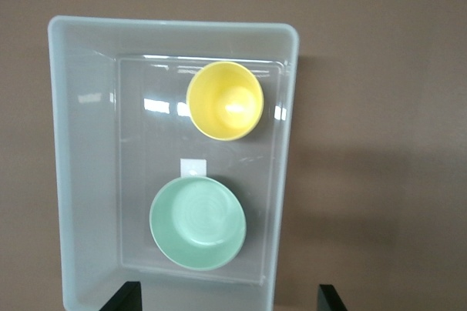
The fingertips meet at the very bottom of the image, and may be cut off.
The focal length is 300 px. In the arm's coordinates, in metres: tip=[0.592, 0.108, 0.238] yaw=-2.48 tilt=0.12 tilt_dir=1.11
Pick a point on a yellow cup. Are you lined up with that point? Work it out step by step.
Yellow cup: pixel (225, 96)
Where the gripper would land: (261, 208)
Gap right in the image ≈ -0.044 m
Gap up in the image ≈ 0.146 m
Image right, in the arm's axes = (cos(yaw), sin(yaw)) = (cos(-2.48), sin(-2.48)) = (-0.789, -0.614)
Image up, in the arm's axes = (-sin(yaw), cos(yaw)) = (0.614, -0.789)
Move = gap right · image right + gap up · image up = -0.044 · (-0.789, -0.614) + 0.146 · (0.614, -0.789) = (0.124, -0.088) m
New position = tip + move = (0.592, 0.108) + (0.124, -0.088) = (0.716, 0.020) m
Length of the move = √(0.124² + (-0.088)²) = 0.152 m
Lined up (within 0.02 m)? 0.152 ≥ 0.02, so no
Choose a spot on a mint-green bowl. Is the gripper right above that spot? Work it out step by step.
Mint-green bowl: pixel (197, 222)
Where the gripper would land: (261, 208)
Gap right in the image ≈ -0.089 m
Gap up in the image ≈ -0.020 m
Image right, in the arm's axes = (cos(yaw), sin(yaw)) = (cos(-2.48), sin(-2.48)) = (-0.789, -0.614)
Image up, in the arm's axes = (-sin(yaw), cos(yaw)) = (0.614, -0.789)
Move = gap right · image right + gap up · image up = -0.089 · (-0.789, -0.614) + (-0.020) · (0.614, -0.789) = (0.058, 0.070) m
New position = tip + move = (0.592, 0.108) + (0.058, 0.070) = (0.650, 0.178) m
Length of the move = √(0.058² + 0.070²) = 0.091 m
Lined up (within 0.02 m)? 0.091 ≥ 0.02, so no
